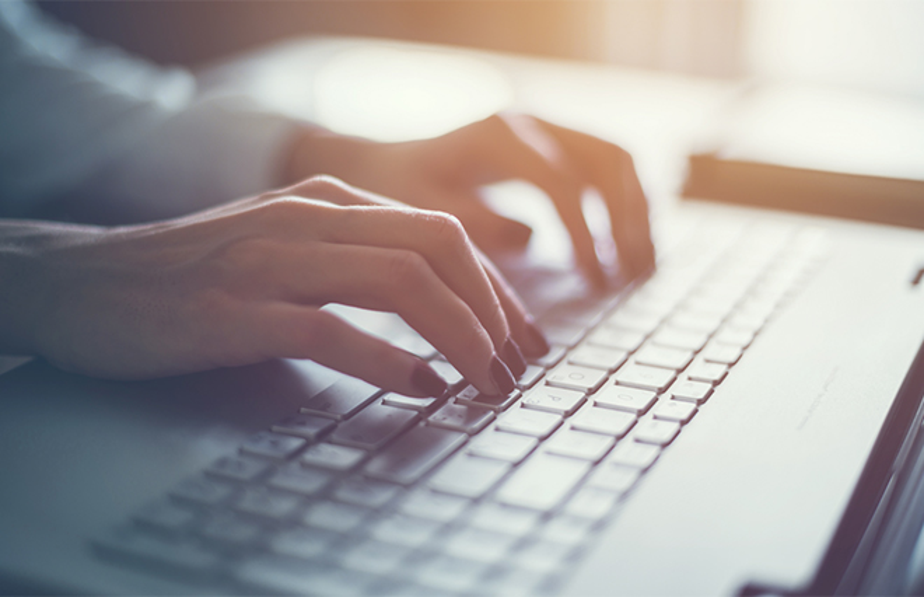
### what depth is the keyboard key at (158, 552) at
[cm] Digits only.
28.7

